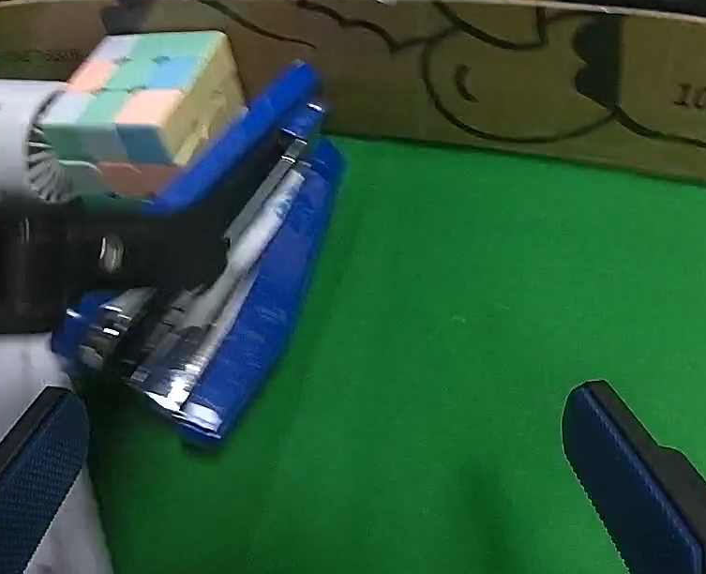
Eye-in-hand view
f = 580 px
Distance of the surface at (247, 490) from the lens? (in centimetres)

16.9

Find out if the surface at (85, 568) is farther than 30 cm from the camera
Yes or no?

no

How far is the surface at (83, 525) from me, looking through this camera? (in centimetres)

15.1

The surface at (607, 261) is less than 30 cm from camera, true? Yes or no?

yes

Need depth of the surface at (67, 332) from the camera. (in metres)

0.149

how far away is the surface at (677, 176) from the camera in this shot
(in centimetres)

21.2

